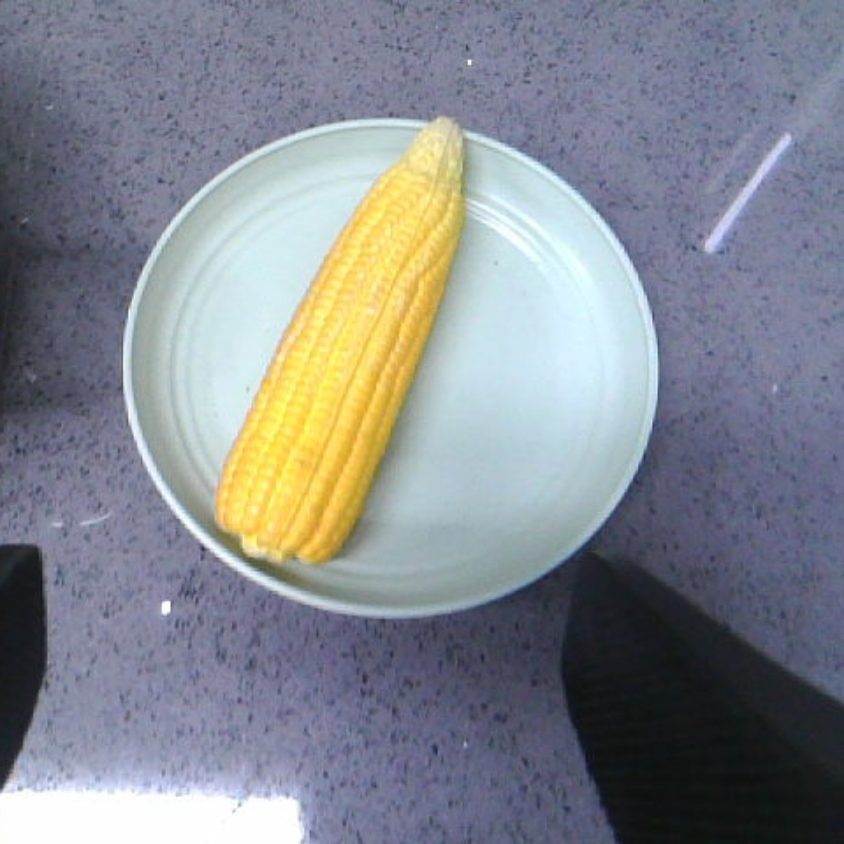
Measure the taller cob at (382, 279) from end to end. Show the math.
Actual size ≈ 18.0 cm
Opposite edges: (263, 558), (451, 120)
Size in the image = √((451 − 263)² + (558 − 120)²) = 477 px
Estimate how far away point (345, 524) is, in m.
0.30
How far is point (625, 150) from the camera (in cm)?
38.2
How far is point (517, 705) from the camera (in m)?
0.31
